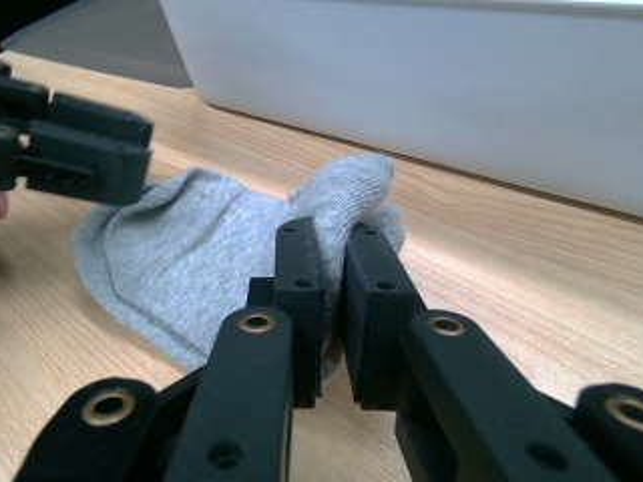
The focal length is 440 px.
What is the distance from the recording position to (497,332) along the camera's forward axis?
5.92 inches

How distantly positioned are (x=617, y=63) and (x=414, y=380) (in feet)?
0.414

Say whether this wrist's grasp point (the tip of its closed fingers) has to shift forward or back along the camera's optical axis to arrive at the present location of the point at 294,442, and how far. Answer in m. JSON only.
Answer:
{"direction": "forward", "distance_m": 0.020}

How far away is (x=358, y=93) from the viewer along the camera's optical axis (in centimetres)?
20.2

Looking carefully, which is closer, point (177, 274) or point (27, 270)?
point (177, 274)

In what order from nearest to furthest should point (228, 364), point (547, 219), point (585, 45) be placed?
point (228, 364) < point (585, 45) < point (547, 219)

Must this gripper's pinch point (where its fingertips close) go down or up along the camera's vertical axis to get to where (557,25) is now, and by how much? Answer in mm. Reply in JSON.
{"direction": "up", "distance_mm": 73}

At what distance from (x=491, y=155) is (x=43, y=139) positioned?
0.170 metres

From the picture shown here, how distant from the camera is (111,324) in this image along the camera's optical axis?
6.75 inches

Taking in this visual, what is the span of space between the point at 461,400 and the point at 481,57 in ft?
0.459

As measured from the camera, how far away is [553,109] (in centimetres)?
15.9

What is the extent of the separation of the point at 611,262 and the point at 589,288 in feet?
0.051

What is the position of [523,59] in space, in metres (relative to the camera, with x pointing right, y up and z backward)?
(0.068, 0.062, -0.152)

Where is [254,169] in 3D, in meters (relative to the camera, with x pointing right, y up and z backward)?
(-0.036, 0.038, -0.228)

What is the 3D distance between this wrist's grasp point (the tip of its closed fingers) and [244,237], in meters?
0.075

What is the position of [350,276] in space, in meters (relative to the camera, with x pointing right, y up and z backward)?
(0.006, -0.007, -0.090)

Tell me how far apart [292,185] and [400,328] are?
14.6 cm

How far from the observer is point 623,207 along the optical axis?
0.171 m

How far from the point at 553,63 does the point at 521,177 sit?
0.164ft

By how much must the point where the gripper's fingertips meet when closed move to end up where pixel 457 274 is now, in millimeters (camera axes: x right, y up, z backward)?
(50, -6, -56)

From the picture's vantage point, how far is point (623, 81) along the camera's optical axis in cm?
14.1

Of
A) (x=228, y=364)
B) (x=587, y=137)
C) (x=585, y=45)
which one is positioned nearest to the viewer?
(x=228, y=364)

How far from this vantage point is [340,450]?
0.427 ft

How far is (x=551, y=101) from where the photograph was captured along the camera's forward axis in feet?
0.517

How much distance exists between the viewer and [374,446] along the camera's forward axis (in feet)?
0.427

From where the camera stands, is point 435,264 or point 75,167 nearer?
point 75,167

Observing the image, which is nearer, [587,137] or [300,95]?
[587,137]
